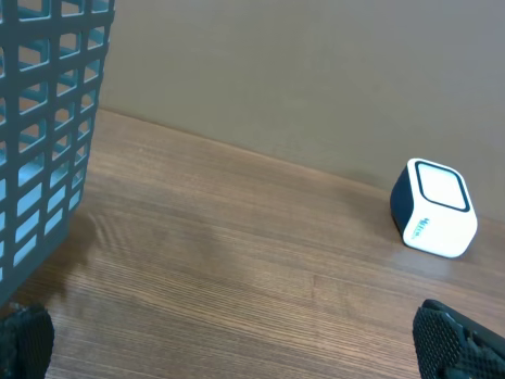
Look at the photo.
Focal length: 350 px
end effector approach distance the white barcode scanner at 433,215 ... 32.7 cm
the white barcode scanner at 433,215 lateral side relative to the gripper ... right
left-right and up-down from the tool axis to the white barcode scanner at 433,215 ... right: 25.6 cm / down: 15.0 cm
